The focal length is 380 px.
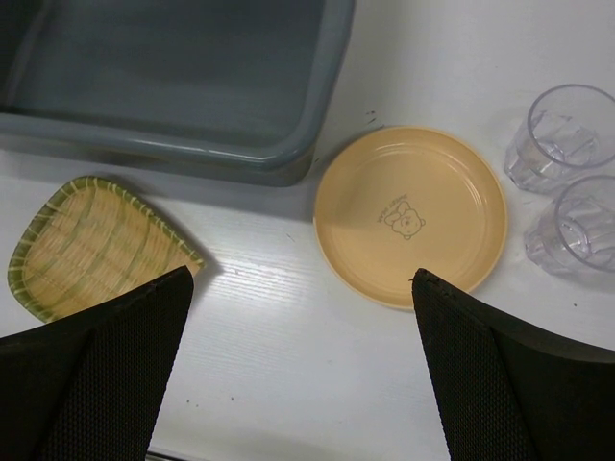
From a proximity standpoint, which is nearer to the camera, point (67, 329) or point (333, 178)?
point (67, 329)

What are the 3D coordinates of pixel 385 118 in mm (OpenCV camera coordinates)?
(83, -131, 450)

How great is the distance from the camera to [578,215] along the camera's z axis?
380mm

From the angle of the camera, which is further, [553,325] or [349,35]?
[553,325]

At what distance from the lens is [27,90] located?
1.701 ft

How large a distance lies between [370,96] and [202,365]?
14.45 inches

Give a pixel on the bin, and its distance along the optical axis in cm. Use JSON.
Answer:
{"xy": [192, 145], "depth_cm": 30.7}

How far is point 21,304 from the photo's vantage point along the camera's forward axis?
1.352 ft

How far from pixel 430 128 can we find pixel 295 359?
0.952 ft

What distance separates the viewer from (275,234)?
43.1cm

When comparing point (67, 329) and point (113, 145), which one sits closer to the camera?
point (67, 329)

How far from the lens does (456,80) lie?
451mm

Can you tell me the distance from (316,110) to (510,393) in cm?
26.3

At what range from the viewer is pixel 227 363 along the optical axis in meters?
0.40

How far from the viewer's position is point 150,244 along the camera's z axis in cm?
42.6

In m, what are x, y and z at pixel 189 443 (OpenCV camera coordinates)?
(-0.132, 0.225, 0.390)

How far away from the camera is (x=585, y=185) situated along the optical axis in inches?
13.02

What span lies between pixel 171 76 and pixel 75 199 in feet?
0.65
